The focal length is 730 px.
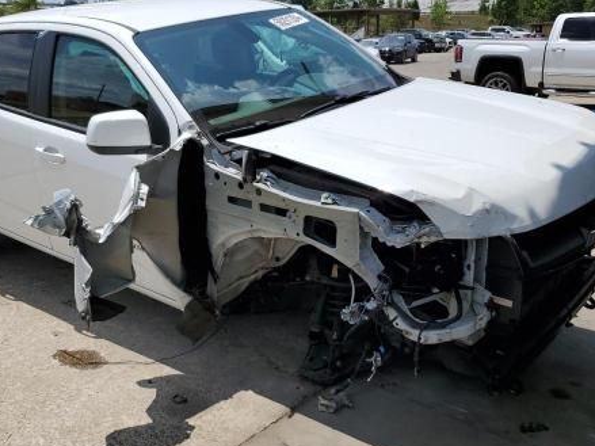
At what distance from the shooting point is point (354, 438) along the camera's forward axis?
134 inches

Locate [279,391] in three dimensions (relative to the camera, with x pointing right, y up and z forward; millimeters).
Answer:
(-93, -871, 3810)

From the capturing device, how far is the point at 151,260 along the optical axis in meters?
3.78

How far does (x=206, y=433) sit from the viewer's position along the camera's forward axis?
344cm

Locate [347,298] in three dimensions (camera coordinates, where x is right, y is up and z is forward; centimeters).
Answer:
(25, -38, 369)

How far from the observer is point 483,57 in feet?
49.1

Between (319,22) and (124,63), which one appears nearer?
(124,63)

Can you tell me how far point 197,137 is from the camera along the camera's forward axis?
342 centimetres

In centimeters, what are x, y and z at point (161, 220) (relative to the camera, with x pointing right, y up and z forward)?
(-66, 1, 353)

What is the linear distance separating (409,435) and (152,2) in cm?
317

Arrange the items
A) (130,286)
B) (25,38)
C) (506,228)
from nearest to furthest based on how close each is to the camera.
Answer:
(506,228) < (130,286) < (25,38)

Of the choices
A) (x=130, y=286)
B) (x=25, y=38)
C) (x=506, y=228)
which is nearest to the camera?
(x=506, y=228)

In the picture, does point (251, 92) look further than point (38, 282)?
No

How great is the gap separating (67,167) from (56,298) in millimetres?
1315

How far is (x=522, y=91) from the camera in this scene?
1473cm

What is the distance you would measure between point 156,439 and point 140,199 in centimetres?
112

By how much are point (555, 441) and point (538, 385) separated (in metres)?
0.51

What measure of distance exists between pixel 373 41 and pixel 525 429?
41966 mm

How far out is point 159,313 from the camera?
475 cm

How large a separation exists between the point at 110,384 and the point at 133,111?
1493 millimetres

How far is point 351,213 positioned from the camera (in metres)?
2.96

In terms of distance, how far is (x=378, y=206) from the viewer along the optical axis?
2989mm

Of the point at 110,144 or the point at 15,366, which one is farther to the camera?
the point at 15,366
